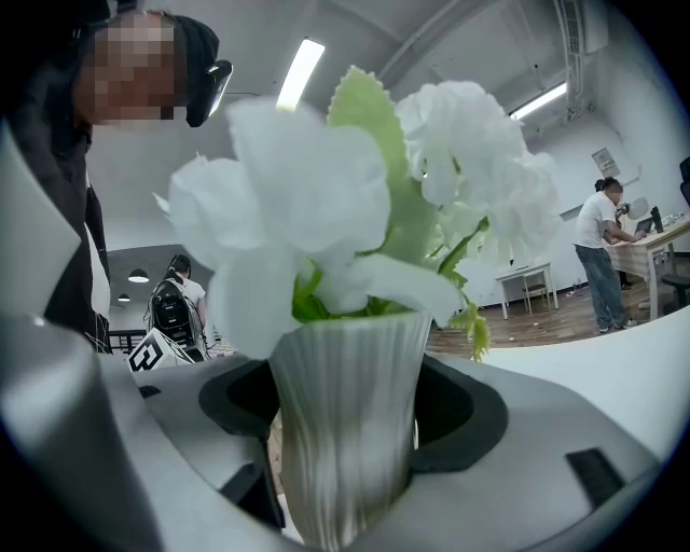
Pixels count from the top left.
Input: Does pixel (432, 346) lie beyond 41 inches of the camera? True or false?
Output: true
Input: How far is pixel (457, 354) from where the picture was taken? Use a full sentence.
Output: Measured from the camera, pixel (457, 354) is 1.760 meters away.
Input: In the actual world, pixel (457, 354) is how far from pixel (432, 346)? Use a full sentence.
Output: Pixel (432, 346) lies at a distance from pixel (457, 354) of about 0.524 meters.
